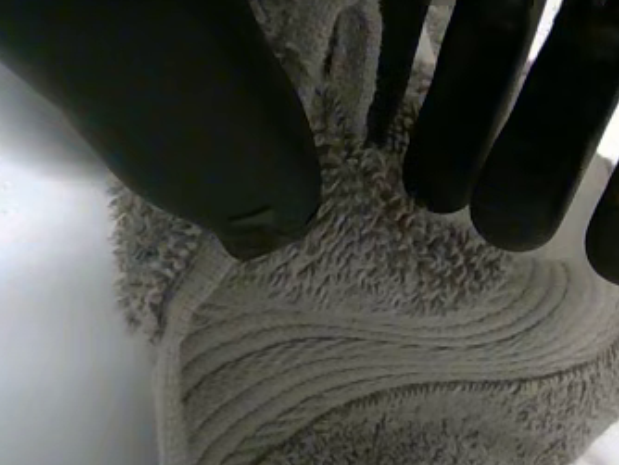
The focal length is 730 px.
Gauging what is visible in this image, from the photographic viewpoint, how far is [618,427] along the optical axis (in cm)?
24.3

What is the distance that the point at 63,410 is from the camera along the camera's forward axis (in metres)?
0.161

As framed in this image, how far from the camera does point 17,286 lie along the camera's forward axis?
0.172 metres

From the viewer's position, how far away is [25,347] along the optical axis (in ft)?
0.542

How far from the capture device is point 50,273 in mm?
178

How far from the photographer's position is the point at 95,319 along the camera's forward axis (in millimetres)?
177

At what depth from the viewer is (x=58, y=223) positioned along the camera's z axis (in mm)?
186

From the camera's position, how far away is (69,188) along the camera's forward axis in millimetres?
193

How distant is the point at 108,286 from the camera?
183 millimetres

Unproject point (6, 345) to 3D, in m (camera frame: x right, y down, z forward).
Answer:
(-0.064, 0.024, 0.164)
